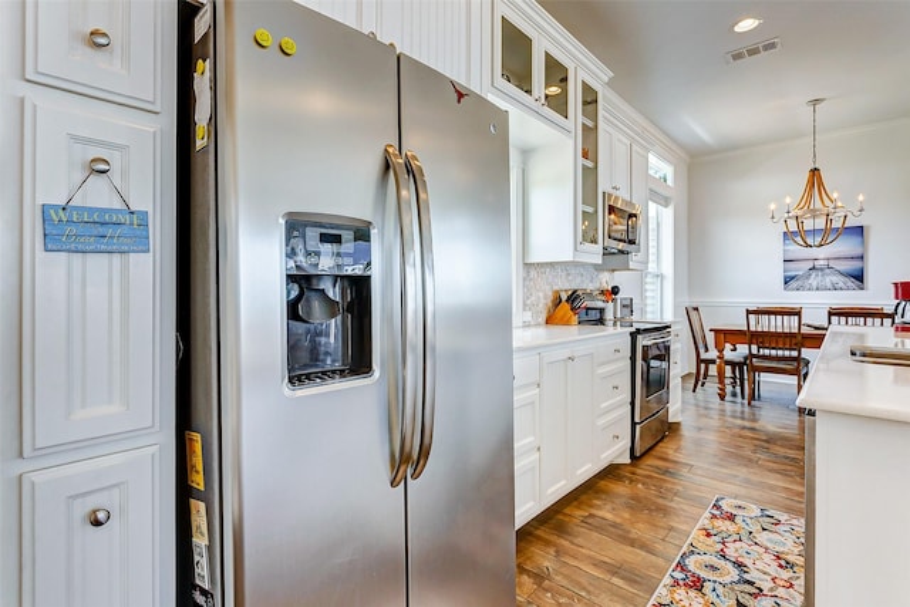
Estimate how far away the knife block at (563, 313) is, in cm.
322.7
